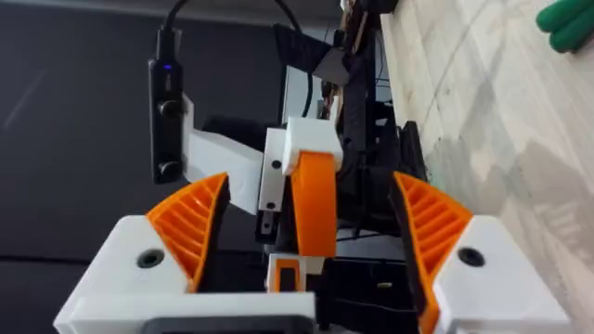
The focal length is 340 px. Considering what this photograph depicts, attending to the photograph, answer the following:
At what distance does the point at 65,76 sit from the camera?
9.355ft

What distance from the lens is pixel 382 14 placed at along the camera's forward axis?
0.687 metres

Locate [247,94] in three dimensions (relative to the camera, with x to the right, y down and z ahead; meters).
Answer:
(-0.450, -0.574, 2.864)

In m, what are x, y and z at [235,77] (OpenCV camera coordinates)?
(-0.566, -0.733, 2.936)

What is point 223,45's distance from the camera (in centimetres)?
309.8

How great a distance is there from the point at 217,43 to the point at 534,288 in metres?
3.314

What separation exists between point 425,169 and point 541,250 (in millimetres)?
204

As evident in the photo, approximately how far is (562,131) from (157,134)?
0.324 m

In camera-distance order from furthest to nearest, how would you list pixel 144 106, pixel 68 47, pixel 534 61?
1. pixel 68 47
2. pixel 144 106
3. pixel 534 61

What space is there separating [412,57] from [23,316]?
8.698 ft

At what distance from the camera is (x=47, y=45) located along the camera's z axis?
2979 millimetres

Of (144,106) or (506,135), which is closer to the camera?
(506,135)

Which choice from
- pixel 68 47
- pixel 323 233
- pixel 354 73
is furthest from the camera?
pixel 68 47

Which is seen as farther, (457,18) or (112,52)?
(112,52)

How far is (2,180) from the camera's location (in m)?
2.446

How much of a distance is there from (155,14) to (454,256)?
367.5 cm

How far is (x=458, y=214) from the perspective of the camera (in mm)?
136

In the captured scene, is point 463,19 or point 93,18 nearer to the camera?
point 463,19

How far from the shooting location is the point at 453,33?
1.245 ft

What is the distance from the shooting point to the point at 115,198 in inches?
95.63

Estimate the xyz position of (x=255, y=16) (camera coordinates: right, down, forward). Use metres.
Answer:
(-0.437, -1.418, 3.294)

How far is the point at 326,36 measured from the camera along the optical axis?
3276mm

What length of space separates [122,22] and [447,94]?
353.4 centimetres
